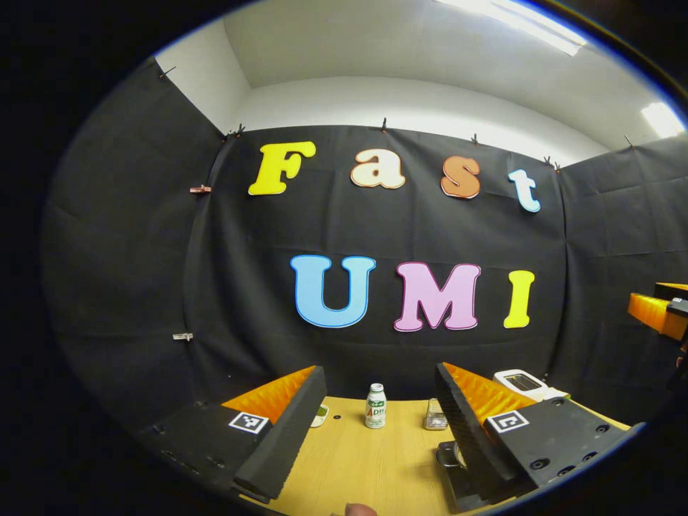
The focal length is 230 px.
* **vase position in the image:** not found
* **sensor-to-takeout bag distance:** not in frame
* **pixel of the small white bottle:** 375,414
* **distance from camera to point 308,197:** 94 centimeters
